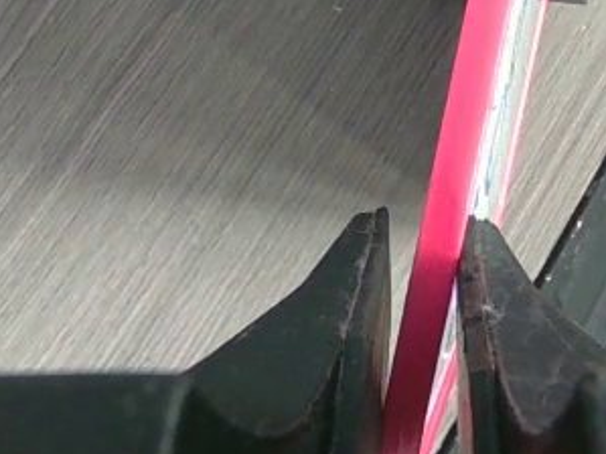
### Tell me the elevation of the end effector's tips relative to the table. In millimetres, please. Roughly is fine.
194 millimeters.

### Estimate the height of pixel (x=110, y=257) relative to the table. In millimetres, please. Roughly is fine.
0 millimeters.

